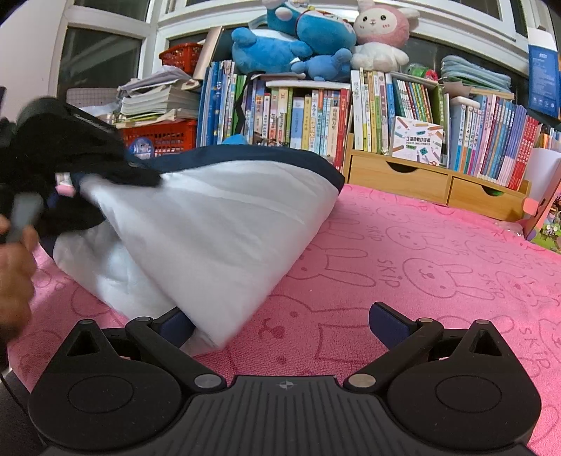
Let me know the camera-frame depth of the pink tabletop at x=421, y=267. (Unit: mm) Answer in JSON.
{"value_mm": 246}
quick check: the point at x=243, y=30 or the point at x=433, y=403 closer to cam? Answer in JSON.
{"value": "point at x=433, y=403"}
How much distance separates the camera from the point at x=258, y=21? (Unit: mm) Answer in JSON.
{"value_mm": 518}
